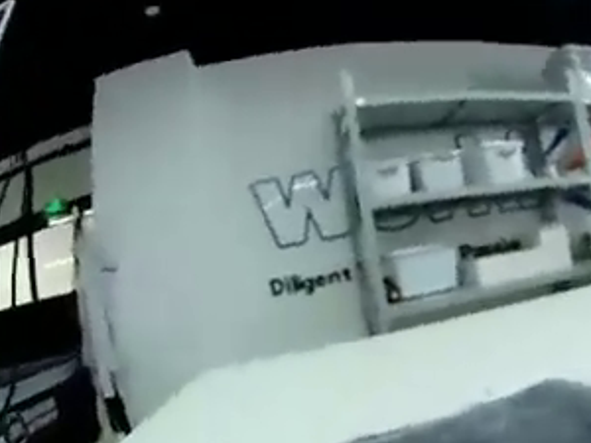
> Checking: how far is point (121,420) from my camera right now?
225.5 cm.
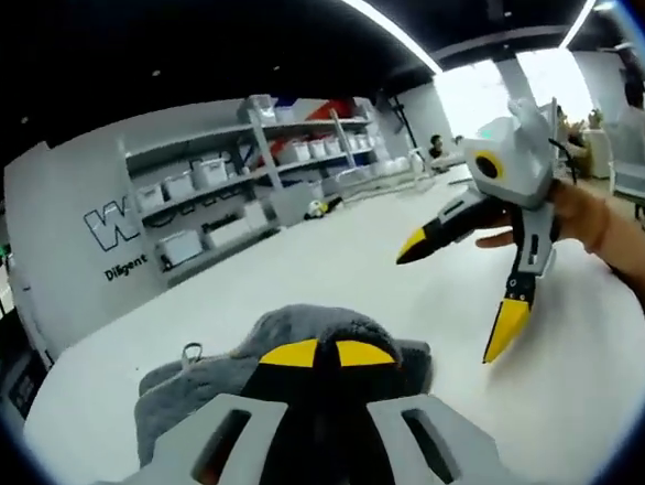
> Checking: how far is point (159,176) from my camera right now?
137.1 cm.
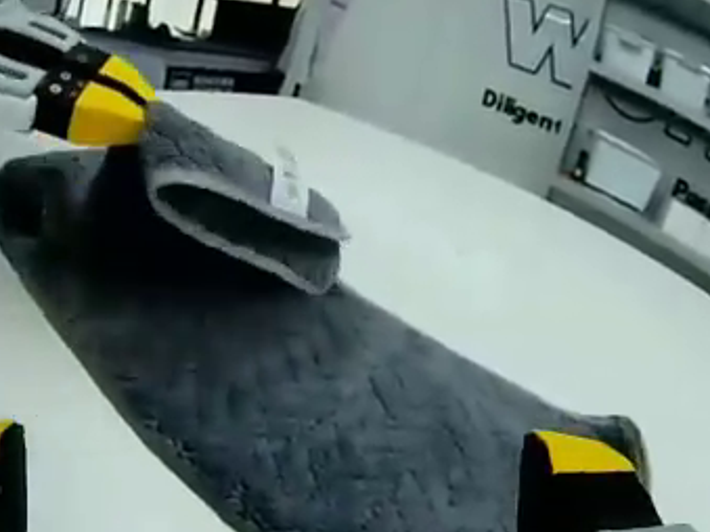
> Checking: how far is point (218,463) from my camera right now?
15.9 cm.
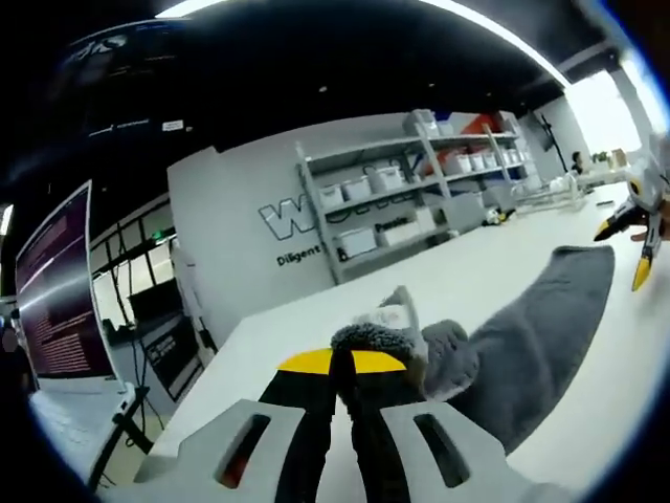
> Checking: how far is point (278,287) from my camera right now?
257.5 cm.
